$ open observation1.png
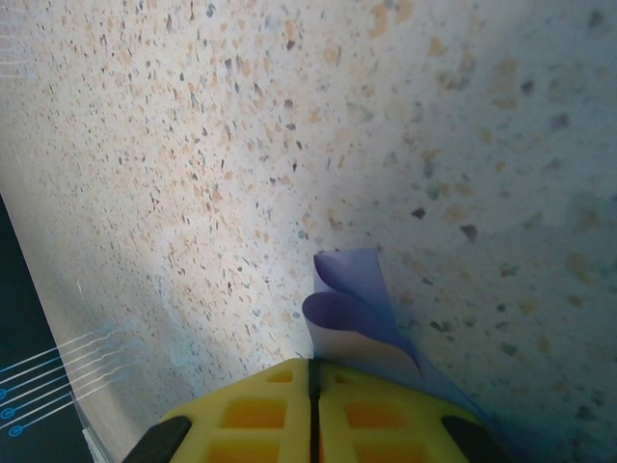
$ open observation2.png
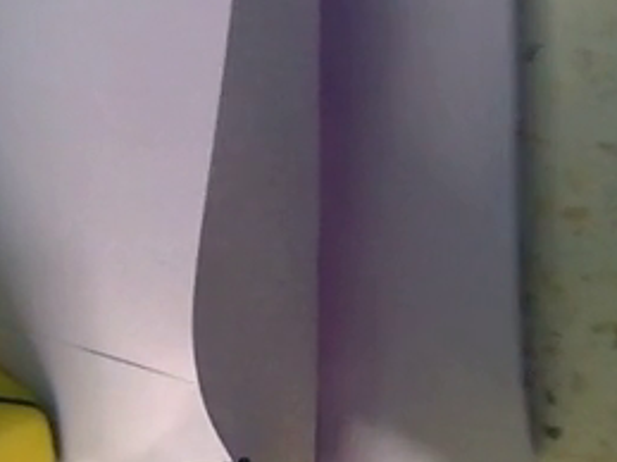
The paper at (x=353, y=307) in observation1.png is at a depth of 78 millimeters.
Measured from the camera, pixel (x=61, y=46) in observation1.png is 159 millimeters away.
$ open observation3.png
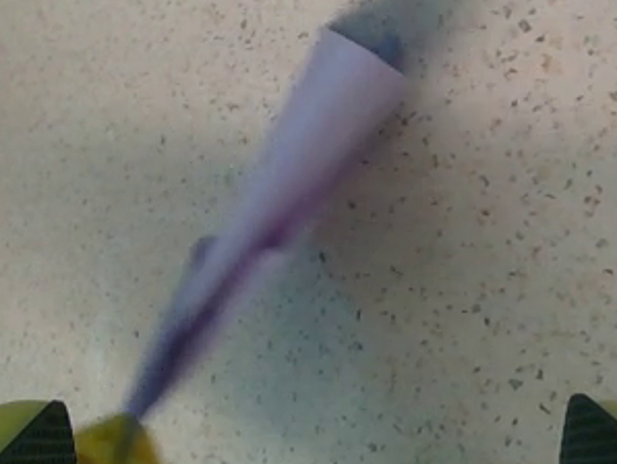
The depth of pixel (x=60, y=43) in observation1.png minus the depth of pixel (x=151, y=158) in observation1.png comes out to 31 millimeters.
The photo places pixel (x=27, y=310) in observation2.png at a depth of 149 millimeters.
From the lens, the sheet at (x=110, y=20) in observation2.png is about 120 millimeters away.
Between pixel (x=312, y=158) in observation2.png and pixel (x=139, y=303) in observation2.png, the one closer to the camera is pixel (x=312, y=158) in observation2.png.
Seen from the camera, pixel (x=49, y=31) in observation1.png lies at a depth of 165 millimeters.
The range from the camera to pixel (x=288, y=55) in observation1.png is 70 millimeters.
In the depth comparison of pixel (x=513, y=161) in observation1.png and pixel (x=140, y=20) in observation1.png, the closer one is pixel (x=513, y=161) in observation1.png.
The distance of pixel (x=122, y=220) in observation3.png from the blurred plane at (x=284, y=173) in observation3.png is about 179 millimeters.
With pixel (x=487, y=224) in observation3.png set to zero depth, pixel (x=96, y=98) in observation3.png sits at 212 millimeters.
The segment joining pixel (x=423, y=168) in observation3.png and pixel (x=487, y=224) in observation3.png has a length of 33 millimeters.
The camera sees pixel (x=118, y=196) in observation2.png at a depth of 127 millimeters.
